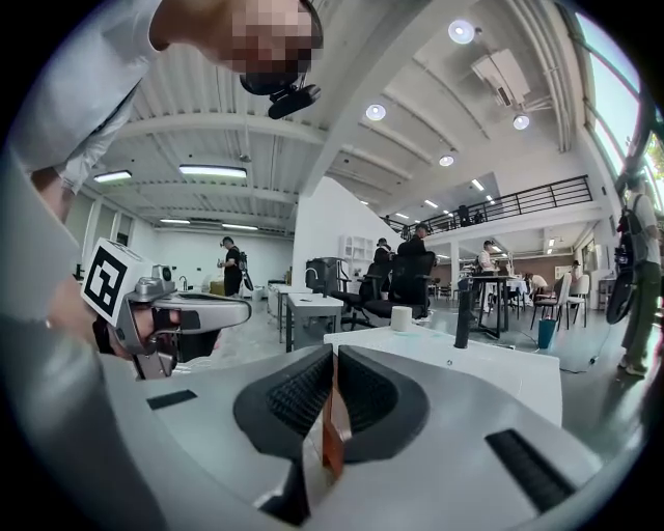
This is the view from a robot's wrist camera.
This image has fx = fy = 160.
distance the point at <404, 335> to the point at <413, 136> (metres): 7.71
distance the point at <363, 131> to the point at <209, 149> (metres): 5.72
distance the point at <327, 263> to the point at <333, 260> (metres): 0.16
